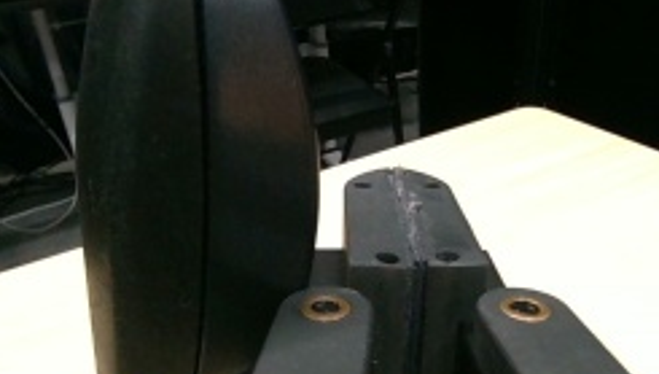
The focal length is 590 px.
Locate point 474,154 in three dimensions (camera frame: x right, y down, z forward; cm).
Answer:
(14.6, -3.2, 58.3)

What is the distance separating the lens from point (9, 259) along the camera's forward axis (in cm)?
163.6

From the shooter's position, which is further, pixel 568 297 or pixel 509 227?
pixel 509 227

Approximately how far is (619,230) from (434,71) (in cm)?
99.6

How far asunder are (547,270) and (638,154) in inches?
8.88

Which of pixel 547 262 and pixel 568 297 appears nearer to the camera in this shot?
pixel 568 297

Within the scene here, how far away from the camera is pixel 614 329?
35.4 centimetres

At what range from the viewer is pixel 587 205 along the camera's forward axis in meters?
0.483

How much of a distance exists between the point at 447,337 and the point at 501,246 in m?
0.381

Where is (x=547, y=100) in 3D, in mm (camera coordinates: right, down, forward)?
(552, -217, 1470)

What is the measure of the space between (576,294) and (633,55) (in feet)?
3.343

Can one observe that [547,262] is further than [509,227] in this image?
No

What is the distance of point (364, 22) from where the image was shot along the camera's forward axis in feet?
6.063

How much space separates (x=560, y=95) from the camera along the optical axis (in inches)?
57.33

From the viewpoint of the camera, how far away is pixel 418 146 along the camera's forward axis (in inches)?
23.97

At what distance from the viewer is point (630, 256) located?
0.418 m

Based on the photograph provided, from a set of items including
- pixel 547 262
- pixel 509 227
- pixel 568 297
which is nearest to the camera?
pixel 568 297

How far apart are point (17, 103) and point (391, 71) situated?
3.955 feet

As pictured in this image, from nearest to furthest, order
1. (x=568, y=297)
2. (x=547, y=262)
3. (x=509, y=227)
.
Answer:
(x=568, y=297) < (x=547, y=262) < (x=509, y=227)

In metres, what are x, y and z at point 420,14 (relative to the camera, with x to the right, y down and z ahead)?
(0.187, -0.348, 1.202)

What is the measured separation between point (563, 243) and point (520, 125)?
228mm

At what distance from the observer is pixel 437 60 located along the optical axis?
139.3 centimetres

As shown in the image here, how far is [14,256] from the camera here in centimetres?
164.2
